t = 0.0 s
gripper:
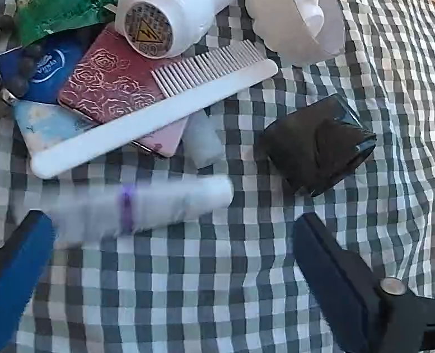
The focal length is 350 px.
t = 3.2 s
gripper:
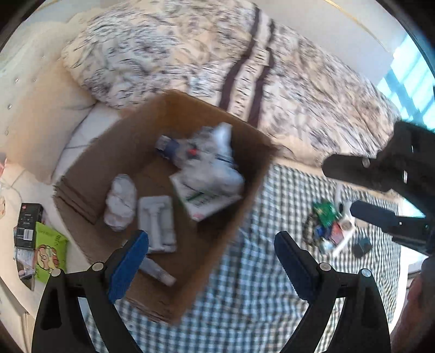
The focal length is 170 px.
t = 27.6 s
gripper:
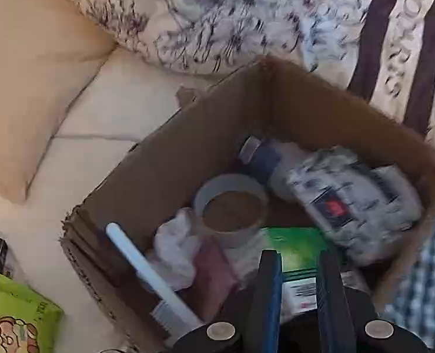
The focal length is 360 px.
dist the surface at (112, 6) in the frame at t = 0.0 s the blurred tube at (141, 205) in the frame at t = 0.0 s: 0.120 m
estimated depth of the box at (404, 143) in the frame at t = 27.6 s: 0.271 m
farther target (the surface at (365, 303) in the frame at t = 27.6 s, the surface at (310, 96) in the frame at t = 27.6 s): the surface at (310, 96) in the frame at t = 27.6 s
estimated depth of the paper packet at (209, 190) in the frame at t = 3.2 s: 0.227 m
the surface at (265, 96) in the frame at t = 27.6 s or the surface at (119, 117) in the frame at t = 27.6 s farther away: the surface at (119, 117) in the frame at t = 27.6 s
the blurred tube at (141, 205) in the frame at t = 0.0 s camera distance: 0.174 m
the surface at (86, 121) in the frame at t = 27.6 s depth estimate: 0.495 m
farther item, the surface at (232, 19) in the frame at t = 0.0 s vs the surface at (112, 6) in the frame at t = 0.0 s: the surface at (232, 19) in the frame at t = 0.0 s
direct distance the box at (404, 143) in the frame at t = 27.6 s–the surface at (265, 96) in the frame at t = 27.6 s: 0.148 m
